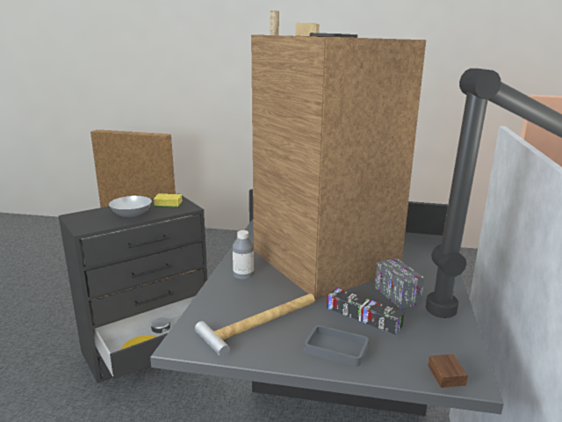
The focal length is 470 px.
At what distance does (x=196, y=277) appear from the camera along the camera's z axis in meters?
2.199

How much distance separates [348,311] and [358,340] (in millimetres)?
109

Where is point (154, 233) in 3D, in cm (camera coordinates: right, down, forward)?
(-53.3, 9.5, 201.3)

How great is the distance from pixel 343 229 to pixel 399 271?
0.180 meters

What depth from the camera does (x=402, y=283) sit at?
1.142m

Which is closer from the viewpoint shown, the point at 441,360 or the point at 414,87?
the point at 441,360

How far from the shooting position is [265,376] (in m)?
0.956

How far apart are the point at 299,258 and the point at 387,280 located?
23.7 cm

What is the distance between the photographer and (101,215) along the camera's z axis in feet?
6.703

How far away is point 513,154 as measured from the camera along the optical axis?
128.8 centimetres

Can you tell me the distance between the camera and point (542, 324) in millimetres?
978

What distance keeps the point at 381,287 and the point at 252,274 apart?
1.184ft

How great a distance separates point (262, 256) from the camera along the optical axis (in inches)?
56.49

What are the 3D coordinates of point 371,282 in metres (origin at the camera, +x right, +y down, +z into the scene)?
(0.252, 0.200, 1.294)

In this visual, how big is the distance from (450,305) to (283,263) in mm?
466

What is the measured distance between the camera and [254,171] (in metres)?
1.387

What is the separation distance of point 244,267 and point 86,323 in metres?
1.047

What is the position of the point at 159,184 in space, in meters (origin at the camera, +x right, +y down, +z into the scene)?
(-0.708, -0.156, 2.769)

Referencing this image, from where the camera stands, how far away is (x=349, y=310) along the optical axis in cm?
112.8

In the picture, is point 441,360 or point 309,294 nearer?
point 441,360
